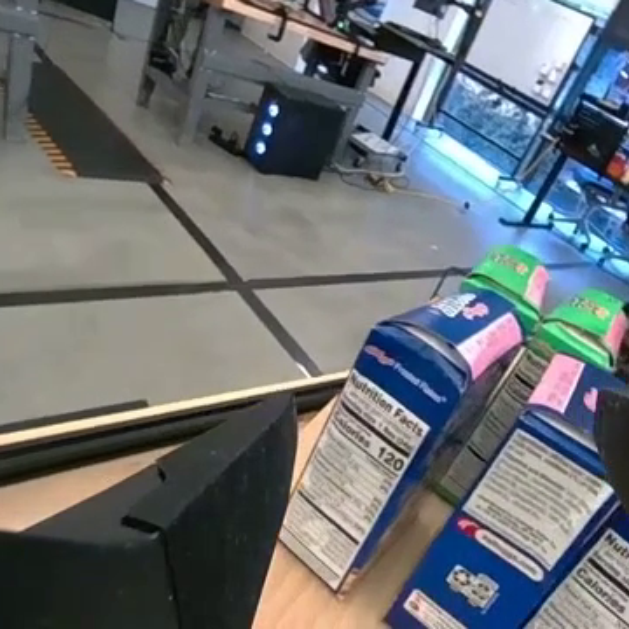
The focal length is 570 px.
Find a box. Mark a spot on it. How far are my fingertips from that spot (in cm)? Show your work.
Where the fingertips would meet: pixel (446, 417), depth ≈ 11.0 cm
Box: pixel (432, 359), depth ≈ 19.6 cm
Ahead = object depth - fingertip depth = 19.6 - 11.0 = 8.6 cm
Right of the fingertips ≈ 0.3 cm
Down from the fingertips ≈ -0.5 cm
Total distance = √(ahead² + right² + down²) = √(8.6² + 0.3² + (-0.5)²) = 8.6 cm
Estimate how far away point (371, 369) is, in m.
0.206
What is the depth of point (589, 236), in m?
3.421
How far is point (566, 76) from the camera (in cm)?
328.1
